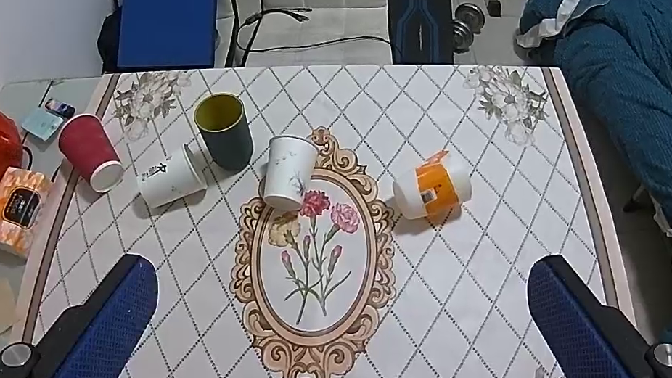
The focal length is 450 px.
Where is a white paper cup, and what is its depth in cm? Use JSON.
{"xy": [291, 156], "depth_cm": 60.9}
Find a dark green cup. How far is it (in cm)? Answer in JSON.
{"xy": [222, 120], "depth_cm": 63.5}
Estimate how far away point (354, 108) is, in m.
0.745
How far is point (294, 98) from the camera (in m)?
0.761
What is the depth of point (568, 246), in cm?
57.4
